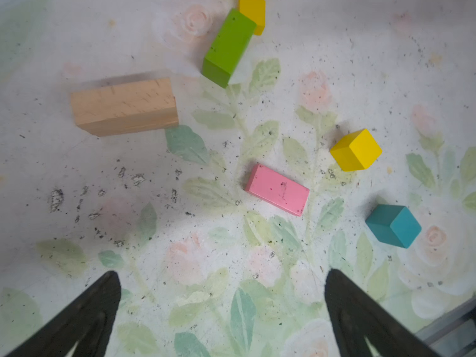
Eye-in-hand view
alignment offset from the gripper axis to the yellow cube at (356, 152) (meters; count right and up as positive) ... [0.137, 0.000]
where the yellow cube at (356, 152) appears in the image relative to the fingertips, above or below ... above
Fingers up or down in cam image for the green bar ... up
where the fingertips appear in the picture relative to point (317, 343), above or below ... above
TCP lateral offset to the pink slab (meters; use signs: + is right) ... 0.048
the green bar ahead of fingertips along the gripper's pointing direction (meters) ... 0.169
